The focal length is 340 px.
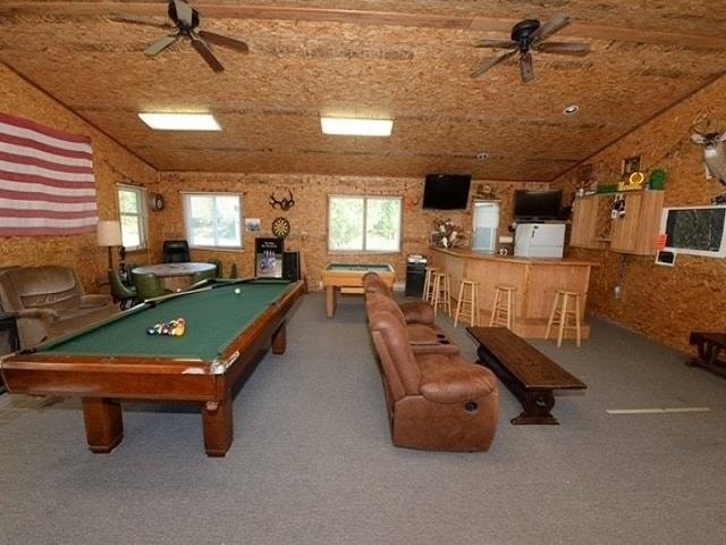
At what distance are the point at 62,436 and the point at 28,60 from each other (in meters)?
4.47

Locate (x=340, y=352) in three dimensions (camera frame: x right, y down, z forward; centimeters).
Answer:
(-28, 102, 432)

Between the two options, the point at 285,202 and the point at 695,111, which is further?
the point at 285,202

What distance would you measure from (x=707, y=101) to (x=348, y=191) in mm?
5969

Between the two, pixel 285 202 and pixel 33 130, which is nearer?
pixel 33 130

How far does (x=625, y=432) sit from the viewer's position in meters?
2.78

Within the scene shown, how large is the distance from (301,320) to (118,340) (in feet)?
11.3

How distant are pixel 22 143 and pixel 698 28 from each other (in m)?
7.82

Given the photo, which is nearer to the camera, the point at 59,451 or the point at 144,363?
the point at 144,363

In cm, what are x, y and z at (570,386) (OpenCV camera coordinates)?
(163, 90, 267)

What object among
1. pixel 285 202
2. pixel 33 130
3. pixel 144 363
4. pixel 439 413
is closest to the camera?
pixel 144 363

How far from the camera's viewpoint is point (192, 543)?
175 cm

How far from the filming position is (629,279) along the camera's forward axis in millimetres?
5648

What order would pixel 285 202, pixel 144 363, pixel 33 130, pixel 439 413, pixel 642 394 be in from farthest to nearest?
pixel 285 202 → pixel 33 130 → pixel 642 394 → pixel 439 413 → pixel 144 363

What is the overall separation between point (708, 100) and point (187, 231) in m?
9.40

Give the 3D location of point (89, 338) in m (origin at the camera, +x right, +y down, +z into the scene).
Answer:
(-1.86, 0.45, 2.30)

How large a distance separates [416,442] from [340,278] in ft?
10.9

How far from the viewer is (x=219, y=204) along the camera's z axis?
7969 mm

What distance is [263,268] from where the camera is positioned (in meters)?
7.88

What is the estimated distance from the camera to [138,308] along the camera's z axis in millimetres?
3016

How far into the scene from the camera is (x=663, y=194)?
5020 millimetres

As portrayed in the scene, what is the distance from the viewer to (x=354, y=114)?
17.7 feet

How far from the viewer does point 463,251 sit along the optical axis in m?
6.48
